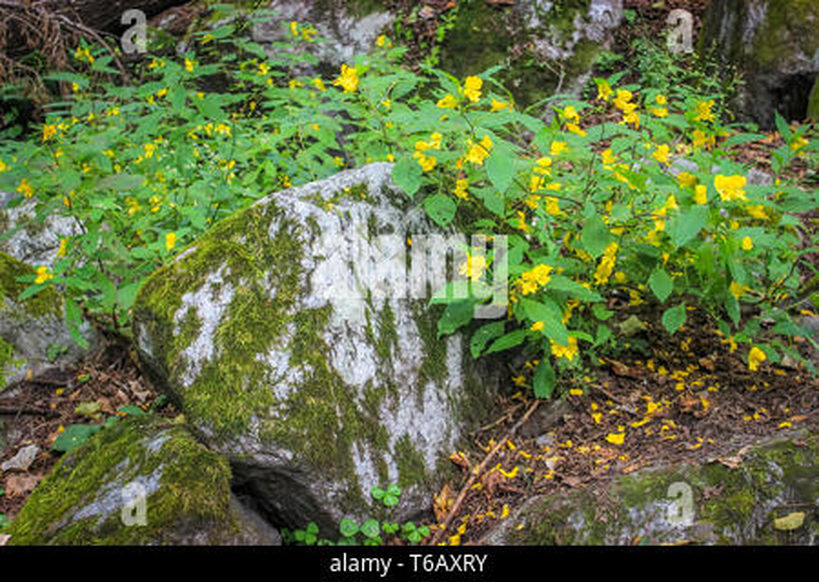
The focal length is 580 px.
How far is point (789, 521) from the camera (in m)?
1.895
